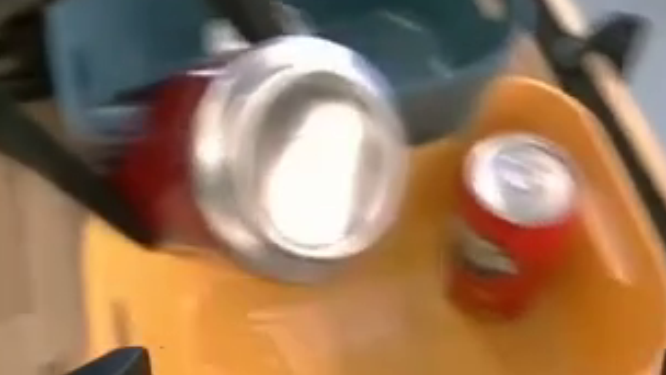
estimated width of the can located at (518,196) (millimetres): 58
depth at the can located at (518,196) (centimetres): 35
